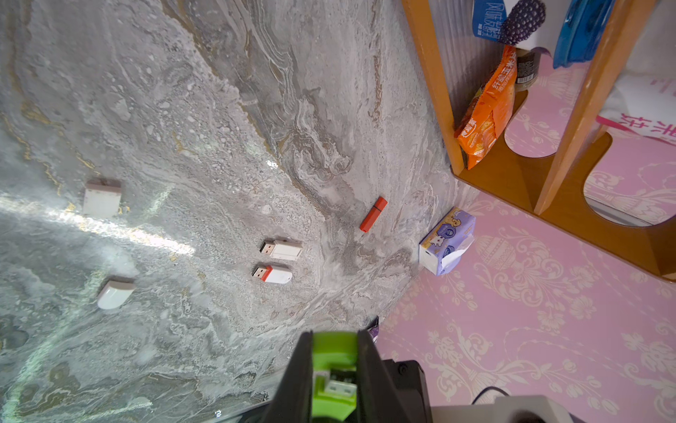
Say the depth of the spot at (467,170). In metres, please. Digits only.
0.436
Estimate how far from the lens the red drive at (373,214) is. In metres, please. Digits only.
0.350
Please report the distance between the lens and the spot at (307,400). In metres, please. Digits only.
0.061
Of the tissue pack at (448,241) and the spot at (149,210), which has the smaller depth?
spot at (149,210)
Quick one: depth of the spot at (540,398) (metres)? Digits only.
0.116
